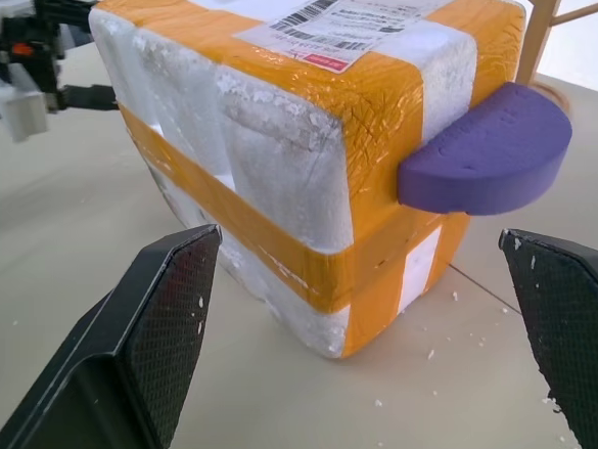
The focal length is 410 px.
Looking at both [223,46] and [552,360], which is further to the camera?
[223,46]

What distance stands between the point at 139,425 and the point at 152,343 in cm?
1.3

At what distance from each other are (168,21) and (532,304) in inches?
7.85

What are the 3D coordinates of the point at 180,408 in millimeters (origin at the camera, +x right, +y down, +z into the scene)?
(-22, 34, 76)

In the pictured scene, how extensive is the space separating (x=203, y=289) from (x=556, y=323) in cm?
7.3

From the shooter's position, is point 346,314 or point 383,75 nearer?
point 383,75

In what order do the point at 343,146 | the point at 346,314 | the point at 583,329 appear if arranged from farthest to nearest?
1. the point at 346,314
2. the point at 343,146
3. the point at 583,329

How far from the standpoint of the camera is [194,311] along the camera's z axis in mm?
83

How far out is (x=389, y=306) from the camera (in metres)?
0.273

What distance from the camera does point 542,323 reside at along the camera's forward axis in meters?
0.084

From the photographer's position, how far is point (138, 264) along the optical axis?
7.5cm

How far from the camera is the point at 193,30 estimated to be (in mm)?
185

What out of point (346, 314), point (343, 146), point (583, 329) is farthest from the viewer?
point (346, 314)

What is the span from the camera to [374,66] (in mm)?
139

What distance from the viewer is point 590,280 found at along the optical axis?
0.069m

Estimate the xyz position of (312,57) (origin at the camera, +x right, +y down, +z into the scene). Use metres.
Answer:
(0.005, -0.062, 0.148)

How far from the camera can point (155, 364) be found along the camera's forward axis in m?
0.066

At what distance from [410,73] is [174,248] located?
0.103 m

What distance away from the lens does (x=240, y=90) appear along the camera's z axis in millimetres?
148

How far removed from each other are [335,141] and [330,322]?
4.98 inches

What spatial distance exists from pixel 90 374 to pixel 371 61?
0.128 m

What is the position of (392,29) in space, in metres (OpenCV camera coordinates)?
(0.038, -0.079, 0.161)

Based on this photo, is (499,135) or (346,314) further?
(346,314)
